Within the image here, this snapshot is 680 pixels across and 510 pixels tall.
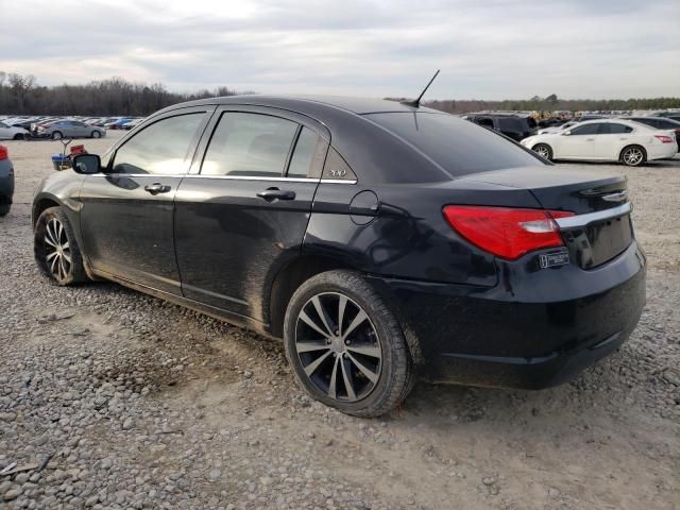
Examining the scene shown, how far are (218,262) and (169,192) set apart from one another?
61 centimetres

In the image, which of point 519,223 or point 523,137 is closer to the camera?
point 519,223

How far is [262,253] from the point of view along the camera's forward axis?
3.13m

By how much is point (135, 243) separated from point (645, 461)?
3278 millimetres

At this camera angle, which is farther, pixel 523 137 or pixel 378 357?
pixel 523 137

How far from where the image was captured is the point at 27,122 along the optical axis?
152 feet

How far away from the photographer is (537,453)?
8.64 feet

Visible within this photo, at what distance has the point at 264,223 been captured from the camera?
310 centimetres

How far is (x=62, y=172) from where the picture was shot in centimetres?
484

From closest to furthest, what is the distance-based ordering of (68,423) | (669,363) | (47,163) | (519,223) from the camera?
(519,223)
(68,423)
(669,363)
(47,163)

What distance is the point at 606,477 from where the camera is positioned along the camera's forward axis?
2.44 metres

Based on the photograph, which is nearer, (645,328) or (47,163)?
(645,328)

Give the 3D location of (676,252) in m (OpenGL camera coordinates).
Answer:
(3.76, 0.03, -6.38)

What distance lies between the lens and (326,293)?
287cm

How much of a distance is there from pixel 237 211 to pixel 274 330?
28.1 inches

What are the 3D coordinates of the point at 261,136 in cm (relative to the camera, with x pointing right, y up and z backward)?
(-46, 69, -333)

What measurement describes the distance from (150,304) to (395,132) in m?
2.57

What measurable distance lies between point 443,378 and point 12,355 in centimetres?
267

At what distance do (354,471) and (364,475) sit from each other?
5cm

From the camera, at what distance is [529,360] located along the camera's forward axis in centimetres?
244

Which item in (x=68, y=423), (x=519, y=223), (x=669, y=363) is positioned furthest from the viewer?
(x=669, y=363)

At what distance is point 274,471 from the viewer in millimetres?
2488

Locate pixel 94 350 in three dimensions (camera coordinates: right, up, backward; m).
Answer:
(-1.58, -0.61, -3.66)
